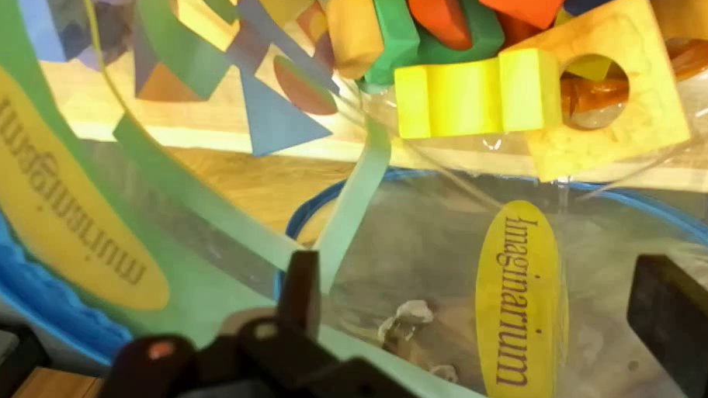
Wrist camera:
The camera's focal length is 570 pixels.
Operator: Where in the image do you see a yellow block, and how far from the camera (in cm)?
Robot: (469, 98), 28.8 centimeters
Operator: Is the camera more than 6 centimeters away from the surface at (10, 23)?
Robot: Yep.
Operator: Is the separation between the surface at (84, 361) and the camera under 600 centimeters?
Robot: Yep.
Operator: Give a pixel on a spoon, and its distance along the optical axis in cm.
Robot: Spoon not found.
